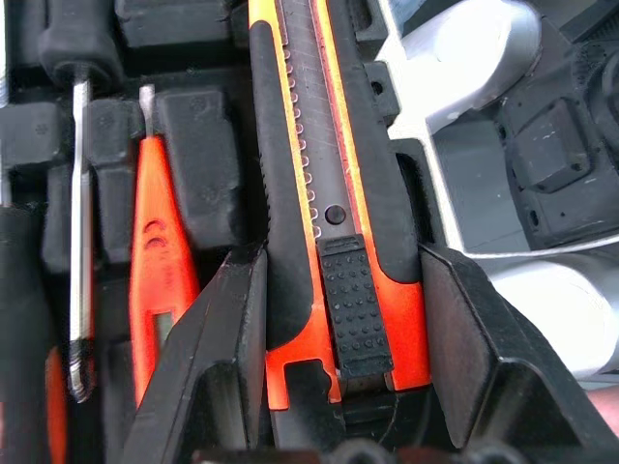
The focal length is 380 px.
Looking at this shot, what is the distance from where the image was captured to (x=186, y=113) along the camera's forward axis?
0.108m

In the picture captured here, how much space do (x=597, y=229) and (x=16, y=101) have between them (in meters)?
0.325

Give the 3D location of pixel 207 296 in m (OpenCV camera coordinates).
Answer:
(-0.020, 0.013, 0.077)

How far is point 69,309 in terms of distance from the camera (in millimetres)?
102

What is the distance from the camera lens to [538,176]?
0.280m

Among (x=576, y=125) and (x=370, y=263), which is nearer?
(x=370, y=263)

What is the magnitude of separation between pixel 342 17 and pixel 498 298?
0.097m

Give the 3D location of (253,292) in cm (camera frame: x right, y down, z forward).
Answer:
(-1.1, 1.2, 7.9)

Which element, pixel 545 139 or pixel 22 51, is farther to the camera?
pixel 545 139

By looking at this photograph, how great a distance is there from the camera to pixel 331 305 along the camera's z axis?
89mm

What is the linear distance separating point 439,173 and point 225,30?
8.7cm

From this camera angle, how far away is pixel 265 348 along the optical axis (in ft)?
0.289

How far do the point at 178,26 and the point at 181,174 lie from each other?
0.176 ft

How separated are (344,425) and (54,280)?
0.083 m

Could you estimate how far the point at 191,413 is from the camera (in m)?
0.055

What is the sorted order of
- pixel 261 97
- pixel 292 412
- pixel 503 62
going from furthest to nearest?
pixel 503 62
pixel 261 97
pixel 292 412

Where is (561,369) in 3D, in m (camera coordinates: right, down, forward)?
(0.040, 0.022, 0.060)

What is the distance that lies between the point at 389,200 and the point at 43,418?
0.099 m

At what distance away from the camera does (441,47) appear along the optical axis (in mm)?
320

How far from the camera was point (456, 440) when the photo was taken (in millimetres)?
73

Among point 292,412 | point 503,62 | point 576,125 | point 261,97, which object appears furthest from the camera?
point 503,62

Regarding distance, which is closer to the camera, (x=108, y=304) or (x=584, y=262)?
(x=108, y=304)

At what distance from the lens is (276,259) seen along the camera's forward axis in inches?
3.75
